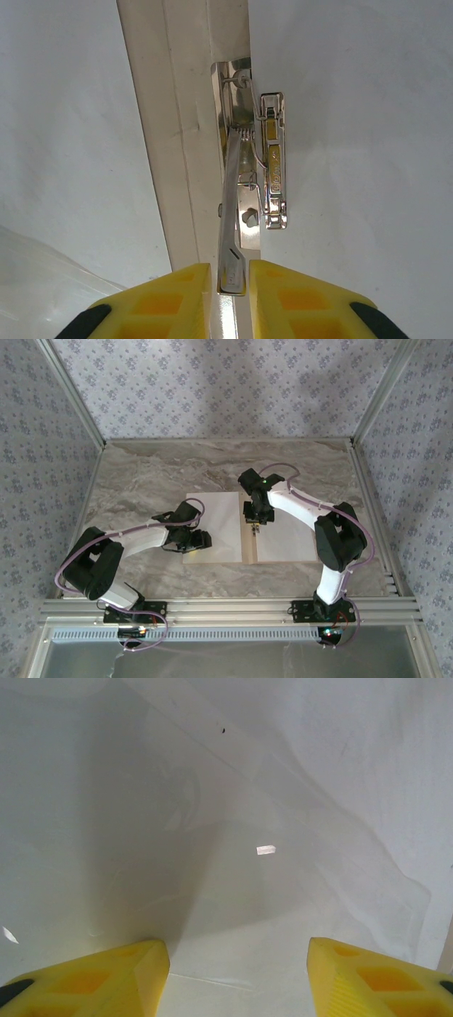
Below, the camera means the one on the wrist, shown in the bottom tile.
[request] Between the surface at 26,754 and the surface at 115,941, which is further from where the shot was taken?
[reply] The surface at 115,941.
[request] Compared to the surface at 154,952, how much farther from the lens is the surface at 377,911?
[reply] ~5 cm.
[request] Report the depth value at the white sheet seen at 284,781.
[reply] ~9 cm.
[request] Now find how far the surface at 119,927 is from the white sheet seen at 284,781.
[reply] ~7 cm.
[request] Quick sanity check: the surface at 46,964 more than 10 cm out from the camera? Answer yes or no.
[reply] No.
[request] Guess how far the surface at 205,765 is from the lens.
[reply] ~8 cm.
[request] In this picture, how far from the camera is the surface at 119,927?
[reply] ~8 cm.
